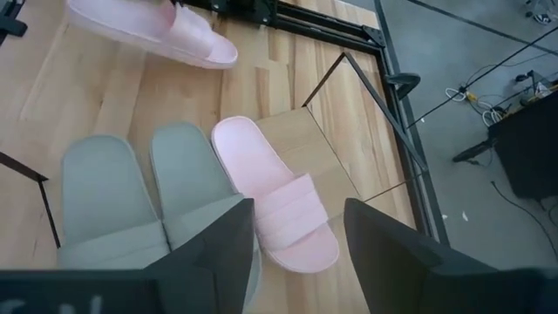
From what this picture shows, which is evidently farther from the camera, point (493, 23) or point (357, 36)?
point (493, 23)

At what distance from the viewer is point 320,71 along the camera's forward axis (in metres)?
0.65

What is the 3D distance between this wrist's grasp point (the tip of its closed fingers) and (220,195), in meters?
0.27

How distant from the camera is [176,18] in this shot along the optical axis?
40.0cm

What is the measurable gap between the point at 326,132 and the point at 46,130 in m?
0.47

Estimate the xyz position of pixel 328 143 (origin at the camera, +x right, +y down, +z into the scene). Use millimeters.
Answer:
(92, -28, 505)

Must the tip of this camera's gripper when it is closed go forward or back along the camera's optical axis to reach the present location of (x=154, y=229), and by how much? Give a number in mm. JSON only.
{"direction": "forward", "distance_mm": 186}

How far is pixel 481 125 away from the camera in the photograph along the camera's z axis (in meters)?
2.28

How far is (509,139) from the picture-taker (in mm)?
2081

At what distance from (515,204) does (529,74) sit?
148.6 centimetres

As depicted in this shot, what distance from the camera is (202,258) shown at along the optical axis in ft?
0.20

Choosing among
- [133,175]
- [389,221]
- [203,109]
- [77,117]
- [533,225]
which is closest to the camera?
[389,221]

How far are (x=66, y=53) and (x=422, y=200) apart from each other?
69.5cm

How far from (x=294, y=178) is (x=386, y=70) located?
1.517 ft

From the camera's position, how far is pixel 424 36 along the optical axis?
8.692 ft

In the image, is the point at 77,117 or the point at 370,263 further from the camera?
the point at 77,117

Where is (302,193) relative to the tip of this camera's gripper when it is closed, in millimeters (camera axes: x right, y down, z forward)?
(24, 27, 267)

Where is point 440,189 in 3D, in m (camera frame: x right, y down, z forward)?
(1.064, 0.198, 1.819)

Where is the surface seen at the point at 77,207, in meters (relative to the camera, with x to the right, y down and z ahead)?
(-0.221, 0.053, 0.311)

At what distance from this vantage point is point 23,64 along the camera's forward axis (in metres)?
0.43

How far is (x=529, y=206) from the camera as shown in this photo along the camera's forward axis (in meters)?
2.04

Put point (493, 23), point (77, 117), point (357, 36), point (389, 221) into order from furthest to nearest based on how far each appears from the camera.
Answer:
point (493, 23) > point (357, 36) > point (77, 117) > point (389, 221)

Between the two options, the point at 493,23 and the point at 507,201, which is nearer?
the point at 507,201

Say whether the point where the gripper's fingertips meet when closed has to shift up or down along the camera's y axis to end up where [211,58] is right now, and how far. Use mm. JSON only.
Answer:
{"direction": "up", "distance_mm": 182}

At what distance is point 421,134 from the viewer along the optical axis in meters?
1.99

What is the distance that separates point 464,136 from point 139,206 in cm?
241.9

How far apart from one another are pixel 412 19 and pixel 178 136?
3043 millimetres
